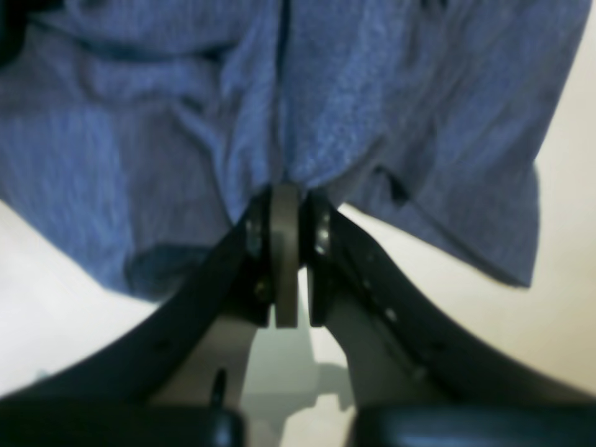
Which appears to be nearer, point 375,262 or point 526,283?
point 375,262

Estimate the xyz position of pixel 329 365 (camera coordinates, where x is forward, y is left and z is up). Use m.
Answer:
(0.189, -0.018, -0.079)

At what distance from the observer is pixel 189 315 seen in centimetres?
6.6

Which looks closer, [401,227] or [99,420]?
[99,420]

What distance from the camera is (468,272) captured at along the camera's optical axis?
0.582 ft

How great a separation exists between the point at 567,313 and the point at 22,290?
0.973 ft

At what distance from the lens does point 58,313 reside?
0.583 ft

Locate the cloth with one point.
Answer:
(253,153)

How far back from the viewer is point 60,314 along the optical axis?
0.178m

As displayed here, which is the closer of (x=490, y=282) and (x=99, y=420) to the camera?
(x=99, y=420)

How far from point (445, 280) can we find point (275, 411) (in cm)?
11.7

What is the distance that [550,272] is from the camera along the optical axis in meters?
0.187

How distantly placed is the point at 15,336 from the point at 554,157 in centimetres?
29.8

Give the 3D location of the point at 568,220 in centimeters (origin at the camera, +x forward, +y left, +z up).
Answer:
(18.6, -15.6, 0.2)

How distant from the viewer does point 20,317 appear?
0.577ft

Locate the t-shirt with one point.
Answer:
(269, 124)

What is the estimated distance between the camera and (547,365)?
192 millimetres

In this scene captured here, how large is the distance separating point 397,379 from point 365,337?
0.013 meters

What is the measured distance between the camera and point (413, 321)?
61mm
